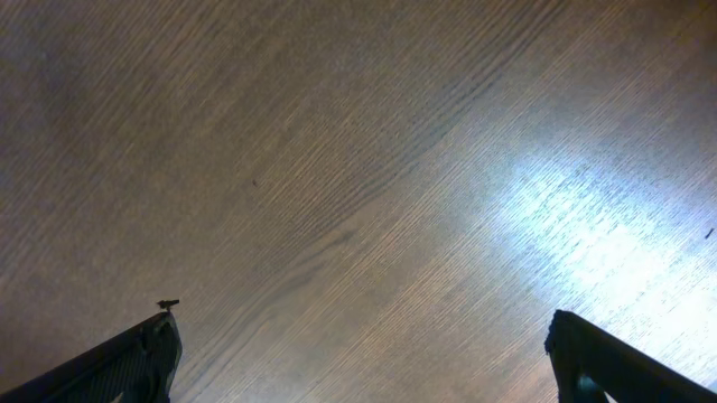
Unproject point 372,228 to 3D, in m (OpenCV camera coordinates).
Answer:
(0.014, 0.023, 0.293)

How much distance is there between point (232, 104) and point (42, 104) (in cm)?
13.3

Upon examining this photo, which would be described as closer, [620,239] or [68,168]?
[68,168]

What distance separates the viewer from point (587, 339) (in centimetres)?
7.7

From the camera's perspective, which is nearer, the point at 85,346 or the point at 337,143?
the point at 337,143

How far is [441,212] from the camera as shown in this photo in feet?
0.963

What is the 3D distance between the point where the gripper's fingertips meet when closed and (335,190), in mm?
194

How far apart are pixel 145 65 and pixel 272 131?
0.323 ft

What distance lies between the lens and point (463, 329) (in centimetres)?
32.0

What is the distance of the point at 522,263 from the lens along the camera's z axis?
0.309 m

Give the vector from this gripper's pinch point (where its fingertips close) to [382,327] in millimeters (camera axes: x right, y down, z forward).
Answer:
(24, 75, 219)

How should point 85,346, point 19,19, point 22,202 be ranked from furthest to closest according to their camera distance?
1. point 85,346
2. point 22,202
3. point 19,19

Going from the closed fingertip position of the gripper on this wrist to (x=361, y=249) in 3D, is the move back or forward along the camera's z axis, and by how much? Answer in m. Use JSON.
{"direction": "forward", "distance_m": 0.201}

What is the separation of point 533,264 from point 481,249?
5.0 cm

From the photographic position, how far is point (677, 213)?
0.309 meters

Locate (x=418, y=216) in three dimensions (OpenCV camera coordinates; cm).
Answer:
(5.1, 1.3, 29.3)

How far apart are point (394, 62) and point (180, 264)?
22.8 cm

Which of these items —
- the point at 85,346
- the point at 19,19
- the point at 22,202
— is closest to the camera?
the point at 19,19

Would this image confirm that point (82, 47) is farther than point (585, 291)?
No

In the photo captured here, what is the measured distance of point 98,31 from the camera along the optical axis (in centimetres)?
24.7

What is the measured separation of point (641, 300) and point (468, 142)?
8.78 inches

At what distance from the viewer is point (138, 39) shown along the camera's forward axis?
0.250m

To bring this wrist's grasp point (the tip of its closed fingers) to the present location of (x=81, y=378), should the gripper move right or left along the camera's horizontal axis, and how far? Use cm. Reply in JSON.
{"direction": "left", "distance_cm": 4.9}

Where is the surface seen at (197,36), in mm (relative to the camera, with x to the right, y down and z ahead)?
(-110, -114, 252)

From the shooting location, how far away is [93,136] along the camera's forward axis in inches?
10.31

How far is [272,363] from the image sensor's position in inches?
12.38
